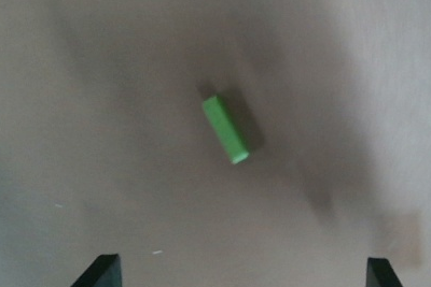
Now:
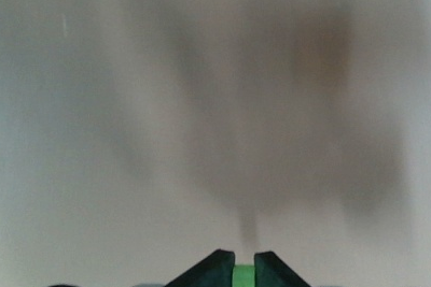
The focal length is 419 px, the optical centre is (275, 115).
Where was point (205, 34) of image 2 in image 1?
[296, 242]
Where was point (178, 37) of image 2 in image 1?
[271, 247]
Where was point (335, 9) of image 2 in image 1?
[407, 204]
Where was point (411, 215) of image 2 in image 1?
out of view
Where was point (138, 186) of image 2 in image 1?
out of view
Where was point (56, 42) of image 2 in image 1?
[156, 269]
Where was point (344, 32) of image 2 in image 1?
[417, 221]
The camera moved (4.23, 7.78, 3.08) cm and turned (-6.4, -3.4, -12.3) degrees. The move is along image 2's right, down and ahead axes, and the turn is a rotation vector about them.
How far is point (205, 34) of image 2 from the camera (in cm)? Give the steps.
Same point in image 1: (296, 242)
Lens distortion: small
With the camera's turn undone = (296, 242) rotated by (6.4, 3.4, 12.3) degrees = (298, 197)
Parallax in y = 197 − 34 = 163 px
Pixels from centre = 197 − 115 = 82 px
Depth = (focal length × move down − pixels from centre × move ahead) / parallax = (419 × 7.78 − 82 × 3.08) / 163 = (3259.82 − 252.56) / 163 = 3007.26 / 163 = 18.4 cm
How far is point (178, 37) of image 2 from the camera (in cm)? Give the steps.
Same point in image 1: (271, 247)
Lens distortion: small
With the camera's turn undone = (271, 247) rotated by (6.4, 3.4, 12.3) degrees = (273, 196)
Parallax in y = 196 − 37 = 159 px
Pixels from centre = 196 − 115 = 81 px
Depth = (focal length × move down − pixels from centre × move ahead) / parallax = (419 × 7.78 − 81 × 3.08) / 159 = (3259.82 − 249.48) / 159 = 3010.34 / 159 = 18.9 cm
